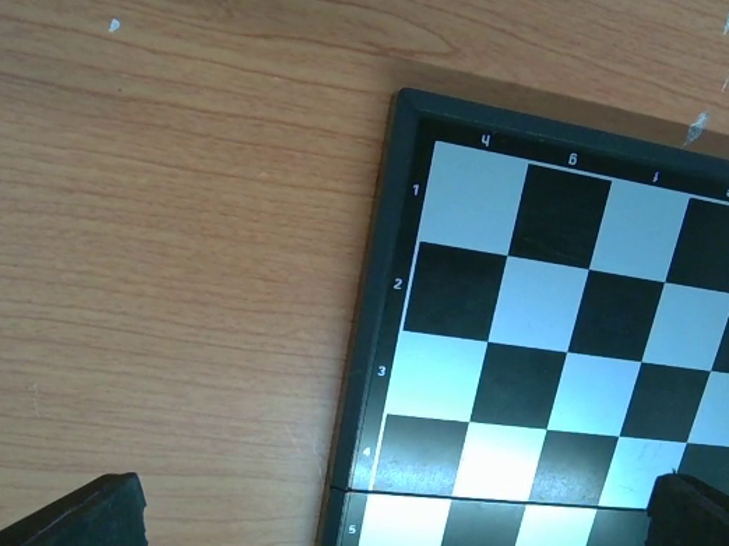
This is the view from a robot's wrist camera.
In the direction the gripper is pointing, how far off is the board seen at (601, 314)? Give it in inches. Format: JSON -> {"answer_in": 4.3}
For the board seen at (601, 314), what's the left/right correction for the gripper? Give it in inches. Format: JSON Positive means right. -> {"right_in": 3.0}
